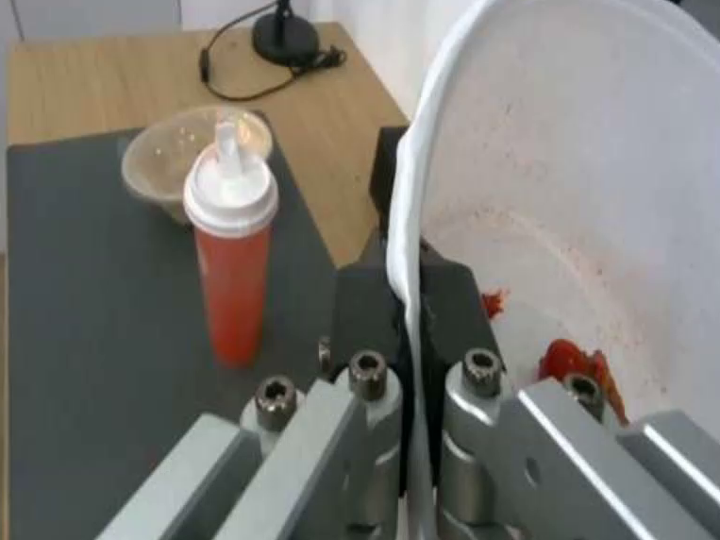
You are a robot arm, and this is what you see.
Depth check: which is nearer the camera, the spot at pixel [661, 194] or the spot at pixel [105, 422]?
spot at pixel [661, 194]

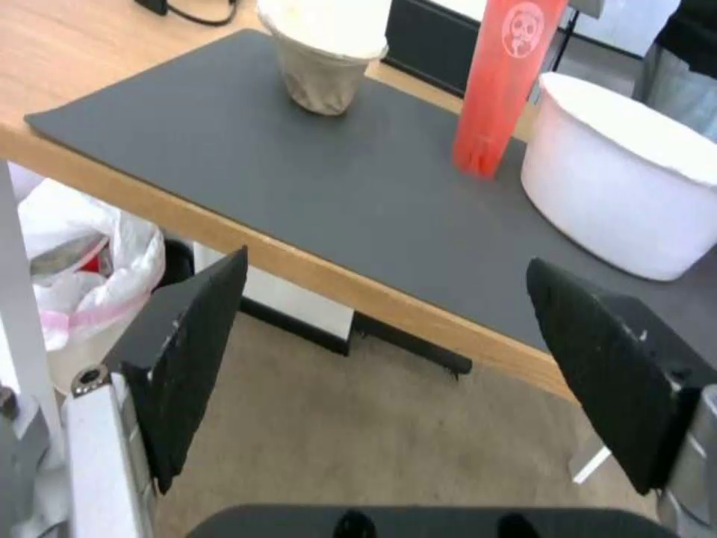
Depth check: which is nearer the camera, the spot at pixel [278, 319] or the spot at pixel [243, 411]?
spot at pixel [243, 411]

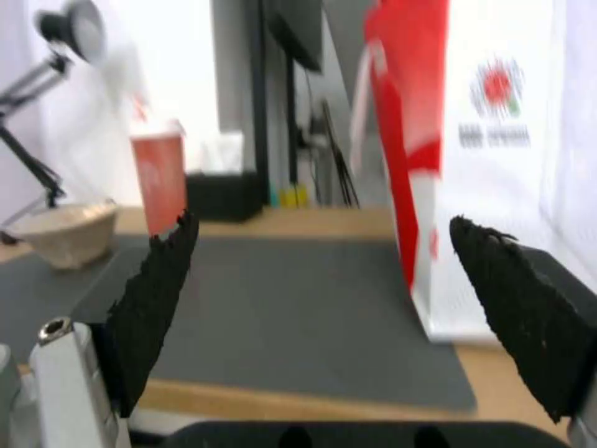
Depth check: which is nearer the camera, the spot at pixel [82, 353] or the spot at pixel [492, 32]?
spot at pixel [82, 353]

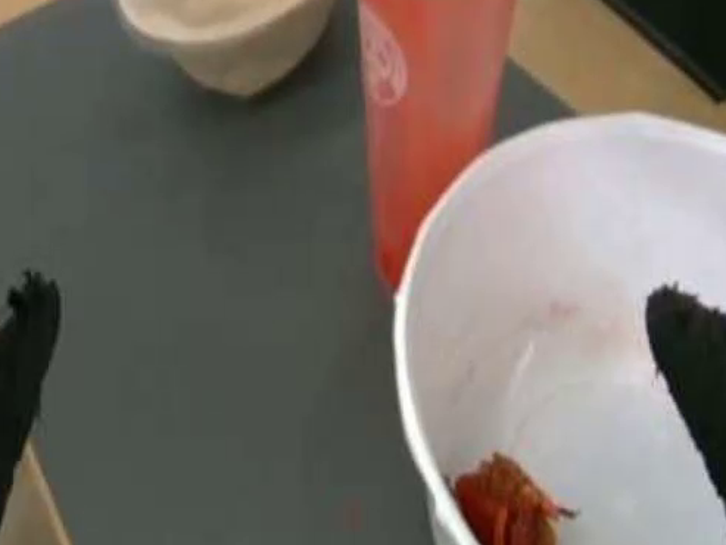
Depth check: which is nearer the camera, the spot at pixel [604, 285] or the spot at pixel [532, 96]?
spot at pixel [604, 285]

